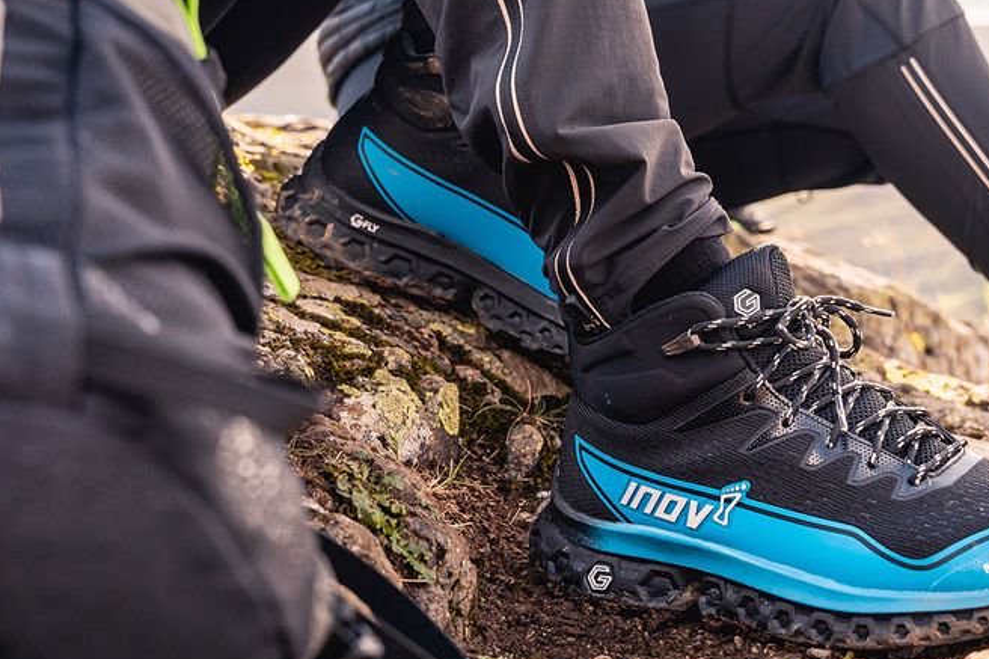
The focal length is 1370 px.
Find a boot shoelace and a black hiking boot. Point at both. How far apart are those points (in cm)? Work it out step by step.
Boot shoelace: at (829, 377), depth ≈ 70.3 cm
Black hiking boot: at (798, 484), depth ≈ 67.7 cm
Difference across the image ≈ 5.6 cm
Depth difference = 70.3 - 67.7 = 2.6 cm
Straight-line distance = √(difference across the image² + depth difference²) = √(5.6² + 2.6²) = 6.2 cm
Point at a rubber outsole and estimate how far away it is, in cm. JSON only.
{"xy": [793, 614], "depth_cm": 67.3}
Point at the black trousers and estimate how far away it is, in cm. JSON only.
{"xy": [881, 110], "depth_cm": 94.3}
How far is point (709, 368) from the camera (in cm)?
67.9
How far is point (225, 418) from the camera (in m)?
0.398
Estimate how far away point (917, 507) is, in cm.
67.3
